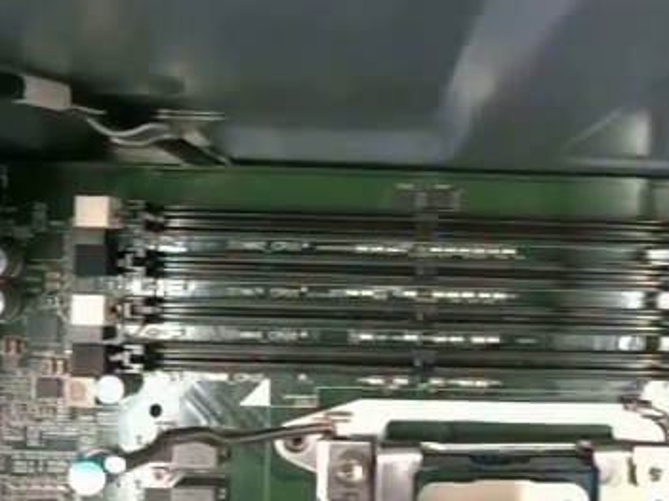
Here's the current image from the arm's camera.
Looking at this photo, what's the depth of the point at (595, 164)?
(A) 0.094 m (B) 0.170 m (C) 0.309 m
B
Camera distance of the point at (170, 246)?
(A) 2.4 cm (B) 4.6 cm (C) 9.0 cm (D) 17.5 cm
D
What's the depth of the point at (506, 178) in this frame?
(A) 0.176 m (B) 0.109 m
A
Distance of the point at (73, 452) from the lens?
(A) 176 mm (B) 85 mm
A
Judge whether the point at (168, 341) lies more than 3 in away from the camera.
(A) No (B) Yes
B
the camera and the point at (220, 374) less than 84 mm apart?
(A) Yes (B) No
B
